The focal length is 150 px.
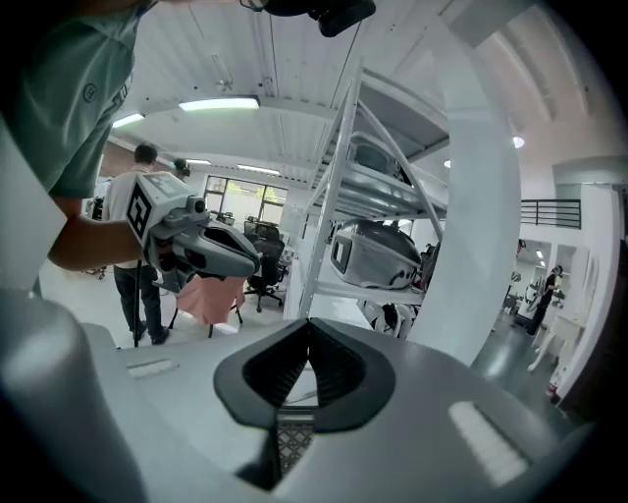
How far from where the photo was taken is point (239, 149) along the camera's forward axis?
3302 mm

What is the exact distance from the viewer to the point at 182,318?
1273mm

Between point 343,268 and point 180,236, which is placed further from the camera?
point 343,268

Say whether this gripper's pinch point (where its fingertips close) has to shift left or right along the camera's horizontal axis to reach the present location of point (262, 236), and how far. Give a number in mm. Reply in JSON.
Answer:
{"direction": "left", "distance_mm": 596}

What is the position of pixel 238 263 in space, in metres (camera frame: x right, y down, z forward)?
(-0.078, 0.015, 0.150)

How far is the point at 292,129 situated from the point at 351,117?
103.85 inches

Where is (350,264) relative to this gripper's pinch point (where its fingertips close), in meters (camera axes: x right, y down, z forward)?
(0.158, 0.006, 0.455)

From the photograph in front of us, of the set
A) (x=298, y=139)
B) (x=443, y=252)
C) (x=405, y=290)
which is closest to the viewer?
(x=443, y=252)

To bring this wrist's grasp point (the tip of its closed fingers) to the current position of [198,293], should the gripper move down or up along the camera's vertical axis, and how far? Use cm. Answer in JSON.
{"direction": "down", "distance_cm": 28.7}

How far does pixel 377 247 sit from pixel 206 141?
4.637 metres

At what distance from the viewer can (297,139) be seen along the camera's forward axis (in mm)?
2606

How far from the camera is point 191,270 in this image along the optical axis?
0.506ft

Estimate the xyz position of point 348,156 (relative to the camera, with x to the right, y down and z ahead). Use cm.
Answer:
(15.7, -39.1, 56.3)

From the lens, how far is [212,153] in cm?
342.6

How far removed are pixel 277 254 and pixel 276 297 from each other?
75.4 centimetres

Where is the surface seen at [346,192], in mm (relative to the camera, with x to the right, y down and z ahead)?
(195, -317, 785)

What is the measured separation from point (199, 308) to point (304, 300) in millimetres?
1103

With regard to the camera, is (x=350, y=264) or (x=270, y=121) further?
(x=270, y=121)

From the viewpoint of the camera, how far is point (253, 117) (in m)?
2.004

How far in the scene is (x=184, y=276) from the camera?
15.7 cm

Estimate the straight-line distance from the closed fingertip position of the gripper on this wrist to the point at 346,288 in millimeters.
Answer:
442

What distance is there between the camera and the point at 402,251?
1.817 feet

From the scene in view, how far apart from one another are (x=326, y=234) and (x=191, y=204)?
0.347 metres

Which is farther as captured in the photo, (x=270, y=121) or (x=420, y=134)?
(x=270, y=121)

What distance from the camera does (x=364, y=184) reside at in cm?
59.1

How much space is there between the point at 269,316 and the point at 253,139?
353.5 centimetres

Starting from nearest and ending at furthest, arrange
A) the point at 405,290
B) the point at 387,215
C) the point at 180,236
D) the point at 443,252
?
the point at 180,236, the point at 443,252, the point at 405,290, the point at 387,215
